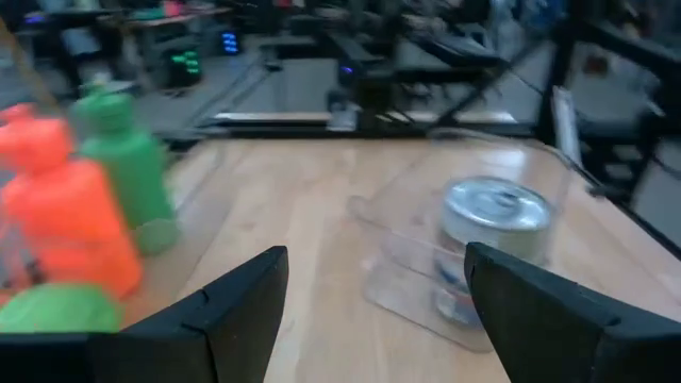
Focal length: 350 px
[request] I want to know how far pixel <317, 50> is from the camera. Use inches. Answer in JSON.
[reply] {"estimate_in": 42.4}
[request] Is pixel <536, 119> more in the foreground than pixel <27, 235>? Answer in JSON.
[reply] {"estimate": false}
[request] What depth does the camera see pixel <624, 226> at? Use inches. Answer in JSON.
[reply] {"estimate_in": 17.6}
